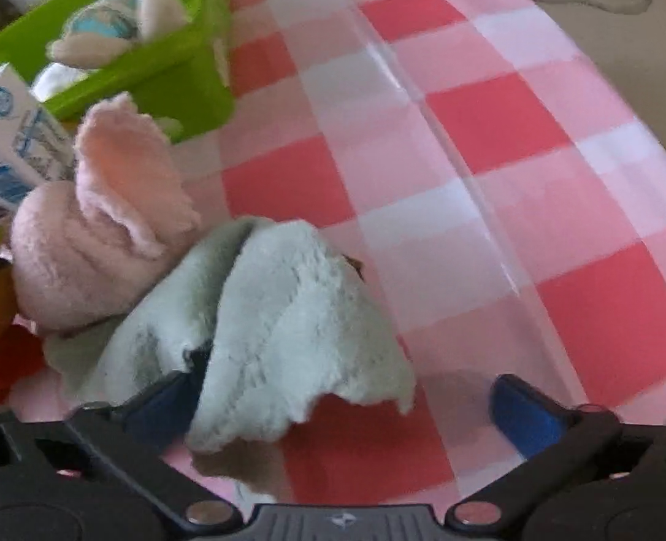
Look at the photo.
What is the distance between the camera and the surface at (460, 144) (centimeters)? -> 20 cm
The surface at (406, 60) vs the surface at (655, 409): is the first one nearer the camera? -> no
Camera-to-surface at (183, 21) range (centimeters)? -> 18 cm
From this vantage point, how far off is the surface at (146, 231) (centimeters)? -> 15 cm
